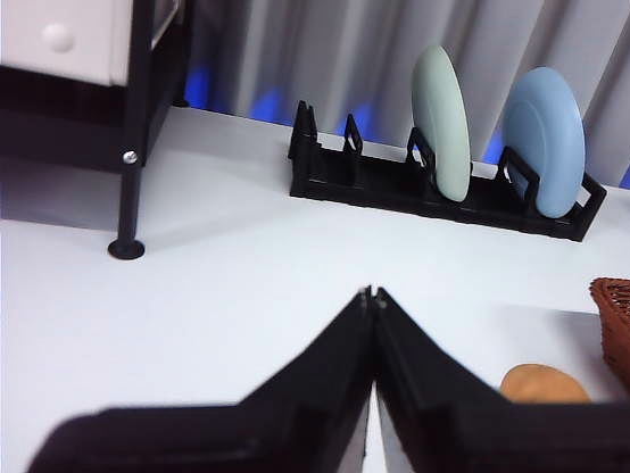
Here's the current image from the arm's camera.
fingertip line-up move for the tan potato: 4 in to the right and 7 in down
TCP to the tan potato along tool axis: 7 in
